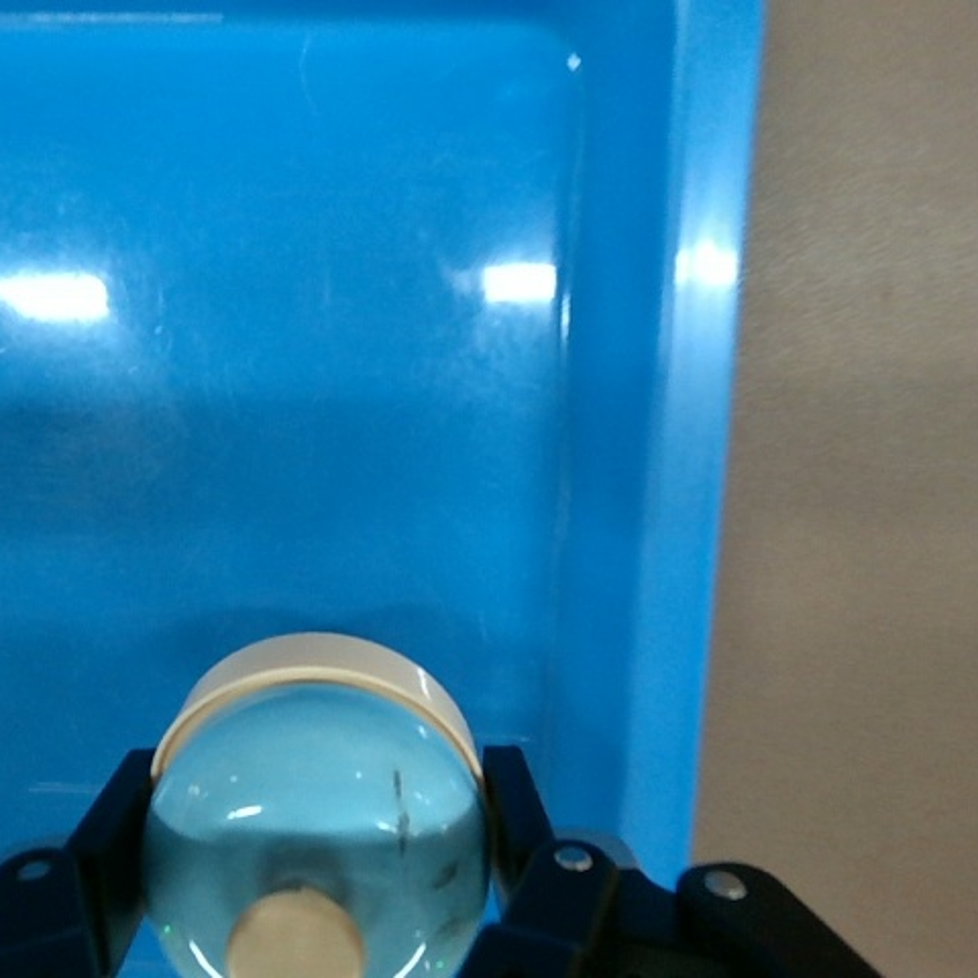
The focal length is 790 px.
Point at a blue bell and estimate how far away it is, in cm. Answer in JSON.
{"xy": [322, 805], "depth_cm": 11.8}
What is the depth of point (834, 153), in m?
0.159
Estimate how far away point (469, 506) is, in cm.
17.1
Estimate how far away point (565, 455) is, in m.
0.166
